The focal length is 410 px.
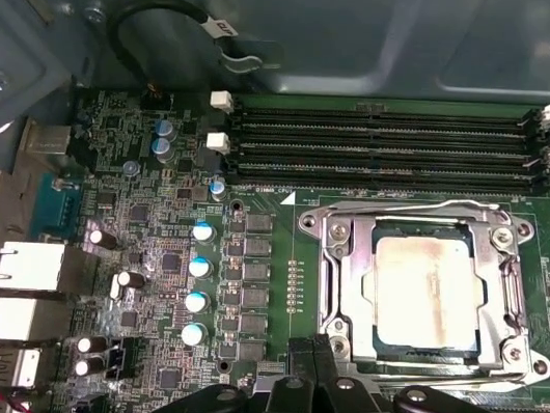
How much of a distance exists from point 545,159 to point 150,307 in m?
0.178

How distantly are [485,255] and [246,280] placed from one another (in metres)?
0.099

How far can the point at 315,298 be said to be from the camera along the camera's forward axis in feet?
0.563

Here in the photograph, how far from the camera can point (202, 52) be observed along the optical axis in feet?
0.567

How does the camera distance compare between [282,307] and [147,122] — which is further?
[147,122]

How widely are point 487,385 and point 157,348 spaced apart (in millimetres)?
131

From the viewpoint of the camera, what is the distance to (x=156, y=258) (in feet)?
0.585

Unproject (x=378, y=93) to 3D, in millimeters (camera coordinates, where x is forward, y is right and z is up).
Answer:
(195, 50, 54)

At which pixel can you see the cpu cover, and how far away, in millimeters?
[505, 284], 166 millimeters

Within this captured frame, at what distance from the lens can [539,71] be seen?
0.171 metres

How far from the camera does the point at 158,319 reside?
6.75 inches

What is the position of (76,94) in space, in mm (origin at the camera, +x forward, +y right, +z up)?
(198, -96, 54)

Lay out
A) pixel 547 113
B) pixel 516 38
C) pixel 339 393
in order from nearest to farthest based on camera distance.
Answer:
pixel 339 393, pixel 516 38, pixel 547 113

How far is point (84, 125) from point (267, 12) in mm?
101

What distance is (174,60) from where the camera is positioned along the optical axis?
17.8 cm

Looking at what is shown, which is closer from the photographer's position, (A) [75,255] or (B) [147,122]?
(A) [75,255]

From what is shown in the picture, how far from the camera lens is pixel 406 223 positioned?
0.582ft

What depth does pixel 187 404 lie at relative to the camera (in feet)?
0.321
